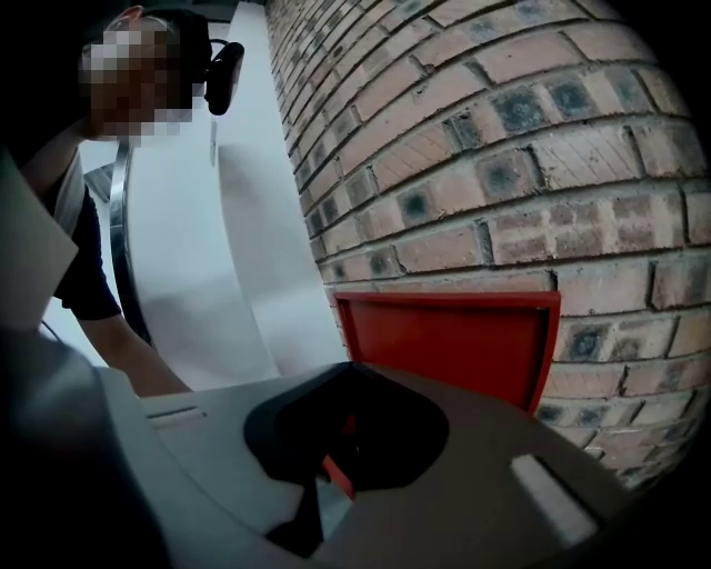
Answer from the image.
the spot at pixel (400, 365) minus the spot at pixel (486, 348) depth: 131 mm
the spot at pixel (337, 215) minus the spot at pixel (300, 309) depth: -88 mm
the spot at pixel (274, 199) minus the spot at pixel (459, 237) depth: 199 mm
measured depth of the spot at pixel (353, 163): 242 mm
